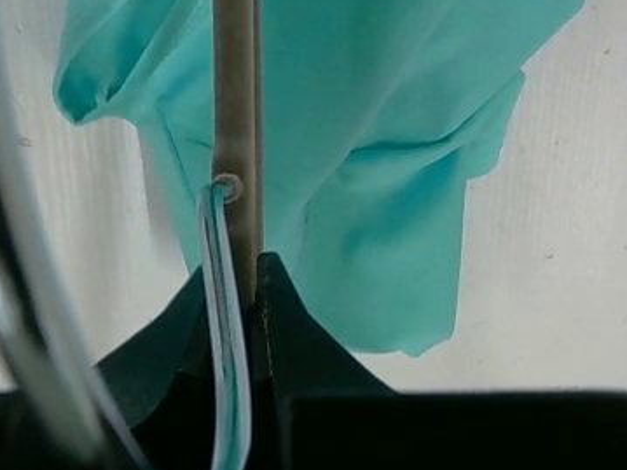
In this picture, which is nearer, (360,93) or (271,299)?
(271,299)

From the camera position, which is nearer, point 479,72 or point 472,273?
point 479,72

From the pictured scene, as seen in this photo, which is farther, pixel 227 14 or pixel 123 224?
pixel 123 224

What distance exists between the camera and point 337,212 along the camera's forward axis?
27.8cm

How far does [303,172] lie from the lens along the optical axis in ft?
0.851

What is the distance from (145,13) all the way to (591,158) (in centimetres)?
22.1

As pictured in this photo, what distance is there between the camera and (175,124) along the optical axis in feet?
0.827

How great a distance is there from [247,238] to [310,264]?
163 mm

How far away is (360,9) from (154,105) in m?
0.080

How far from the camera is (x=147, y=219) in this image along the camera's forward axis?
0.282m

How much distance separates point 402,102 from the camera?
256 millimetres

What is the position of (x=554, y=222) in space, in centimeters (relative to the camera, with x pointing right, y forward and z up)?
(11.6, 34.0, 0.6)

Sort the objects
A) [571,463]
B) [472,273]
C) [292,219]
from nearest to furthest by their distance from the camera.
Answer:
[571,463] < [292,219] < [472,273]

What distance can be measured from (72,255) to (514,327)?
218 millimetres

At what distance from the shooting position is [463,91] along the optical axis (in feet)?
0.851

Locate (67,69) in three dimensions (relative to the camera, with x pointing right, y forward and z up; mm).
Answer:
(-81, 218, 54)

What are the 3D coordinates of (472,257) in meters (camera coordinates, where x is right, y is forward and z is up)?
(0.075, 0.335, -0.010)

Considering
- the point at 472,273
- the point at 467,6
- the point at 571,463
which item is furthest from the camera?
the point at 472,273

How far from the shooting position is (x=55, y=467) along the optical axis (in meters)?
0.037

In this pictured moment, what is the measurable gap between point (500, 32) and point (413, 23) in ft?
0.125

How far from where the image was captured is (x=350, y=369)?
0.286ft

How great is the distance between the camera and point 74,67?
0.219m

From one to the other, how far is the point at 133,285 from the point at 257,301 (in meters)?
0.191
